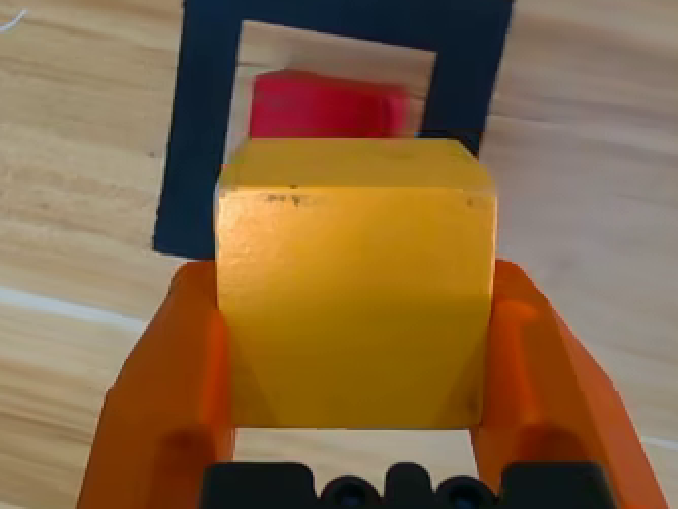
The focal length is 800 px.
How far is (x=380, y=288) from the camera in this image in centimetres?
12.5

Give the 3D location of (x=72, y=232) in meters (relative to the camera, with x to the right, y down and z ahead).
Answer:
(-0.095, -0.008, 0.280)

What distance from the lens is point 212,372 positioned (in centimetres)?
11.3

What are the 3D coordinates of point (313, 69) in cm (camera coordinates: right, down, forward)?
(-0.8, -5.9, 25.3)

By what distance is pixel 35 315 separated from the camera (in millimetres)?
290

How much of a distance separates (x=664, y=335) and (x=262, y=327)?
179 millimetres

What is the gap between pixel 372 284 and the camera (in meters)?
0.124

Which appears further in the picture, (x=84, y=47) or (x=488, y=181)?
(x=84, y=47)

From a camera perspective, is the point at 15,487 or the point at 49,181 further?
the point at 15,487

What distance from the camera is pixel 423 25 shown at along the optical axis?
24.5cm

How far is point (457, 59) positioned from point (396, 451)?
0.444ft

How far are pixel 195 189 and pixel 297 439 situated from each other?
0.317 feet

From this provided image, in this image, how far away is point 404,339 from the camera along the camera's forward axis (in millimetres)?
127

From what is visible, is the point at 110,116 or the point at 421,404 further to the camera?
the point at 110,116

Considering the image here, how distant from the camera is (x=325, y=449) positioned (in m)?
0.286

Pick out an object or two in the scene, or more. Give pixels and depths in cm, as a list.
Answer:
- red cube (327, 108): 24.4 cm
- yellow cube (358, 278): 12.4 cm

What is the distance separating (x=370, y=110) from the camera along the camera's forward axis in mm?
244

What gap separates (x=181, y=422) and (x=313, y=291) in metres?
0.032
